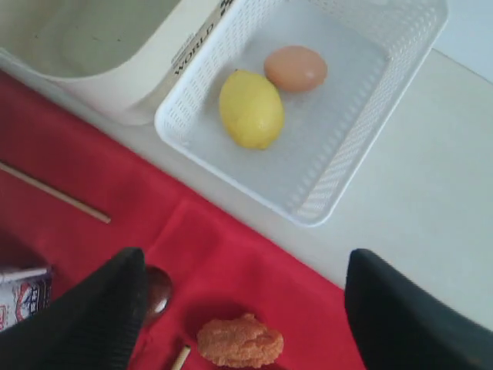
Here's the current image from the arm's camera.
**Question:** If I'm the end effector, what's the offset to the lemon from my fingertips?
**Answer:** 0.2 in right, 0.5 in up and 8.3 in forward in the gripper frame.

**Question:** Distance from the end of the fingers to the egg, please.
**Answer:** The gap is 9.9 in.

